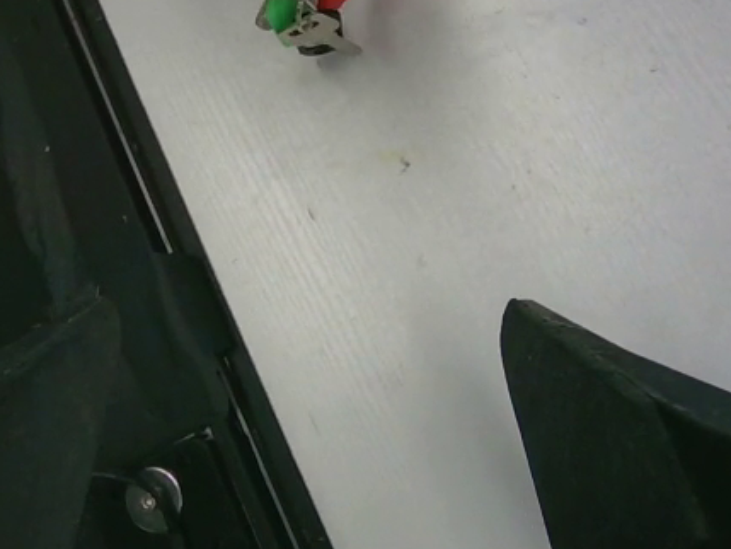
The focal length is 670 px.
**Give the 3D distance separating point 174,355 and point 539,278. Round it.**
The estimated distance from point 539,278 to point 174,355 is 18 cm.

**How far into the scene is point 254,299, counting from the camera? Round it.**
As far as I can tell, point 254,299 is 32 cm from the camera.

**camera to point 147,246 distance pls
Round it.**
As far as I can tell, point 147,246 is 34 cm from the camera.

